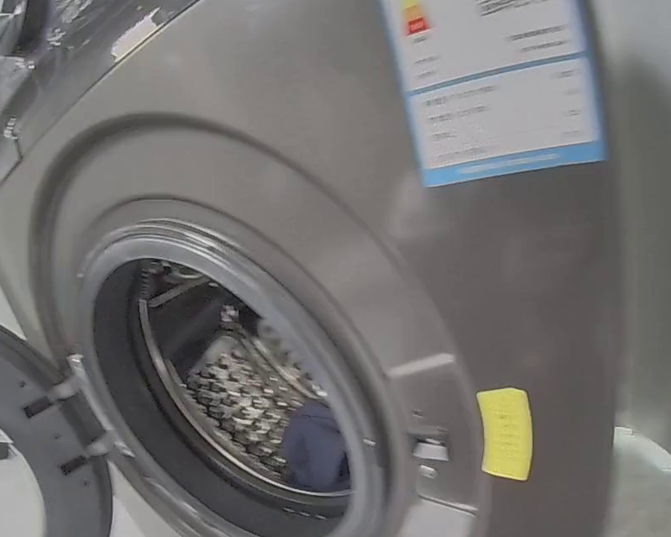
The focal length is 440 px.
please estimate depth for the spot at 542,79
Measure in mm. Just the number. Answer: 142
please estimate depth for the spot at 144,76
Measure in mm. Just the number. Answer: 225
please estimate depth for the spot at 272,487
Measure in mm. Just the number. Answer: 436
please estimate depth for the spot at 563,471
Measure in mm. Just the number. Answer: 183
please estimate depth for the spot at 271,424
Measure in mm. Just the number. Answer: 570
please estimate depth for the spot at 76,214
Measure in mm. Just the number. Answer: 323
